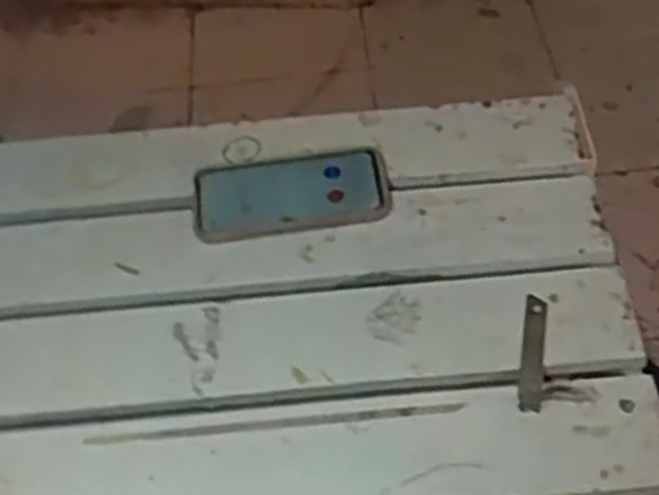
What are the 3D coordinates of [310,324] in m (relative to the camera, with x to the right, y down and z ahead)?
(-0.015, 0.059, 0.765)

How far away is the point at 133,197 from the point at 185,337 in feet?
0.54

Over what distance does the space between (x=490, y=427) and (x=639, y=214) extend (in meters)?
1.20

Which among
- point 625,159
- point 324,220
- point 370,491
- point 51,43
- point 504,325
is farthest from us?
point 51,43

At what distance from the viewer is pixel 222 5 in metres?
2.26

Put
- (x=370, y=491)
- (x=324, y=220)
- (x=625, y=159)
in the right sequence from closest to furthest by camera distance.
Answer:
1. (x=370, y=491)
2. (x=324, y=220)
3. (x=625, y=159)

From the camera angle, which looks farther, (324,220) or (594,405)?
(324,220)

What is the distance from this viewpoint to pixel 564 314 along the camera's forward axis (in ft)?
2.46

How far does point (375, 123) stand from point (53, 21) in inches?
63.21

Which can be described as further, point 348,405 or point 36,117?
point 36,117

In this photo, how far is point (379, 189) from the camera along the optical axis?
0.83m

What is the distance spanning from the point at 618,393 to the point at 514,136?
27.5cm

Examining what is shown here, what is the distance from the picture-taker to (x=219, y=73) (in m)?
2.20

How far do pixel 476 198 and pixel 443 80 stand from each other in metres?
1.28

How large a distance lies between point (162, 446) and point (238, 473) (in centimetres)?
6.0

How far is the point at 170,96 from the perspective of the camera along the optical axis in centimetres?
212.7

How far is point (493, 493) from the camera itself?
2.175 ft

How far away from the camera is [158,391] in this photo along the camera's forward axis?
2.433 feet

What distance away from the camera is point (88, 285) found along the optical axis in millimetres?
814

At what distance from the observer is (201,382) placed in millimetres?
742

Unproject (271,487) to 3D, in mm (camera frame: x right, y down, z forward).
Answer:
(-40, 165, 681)

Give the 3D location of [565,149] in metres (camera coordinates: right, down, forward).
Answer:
(0.210, -0.087, 0.871)

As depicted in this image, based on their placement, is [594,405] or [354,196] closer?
[594,405]
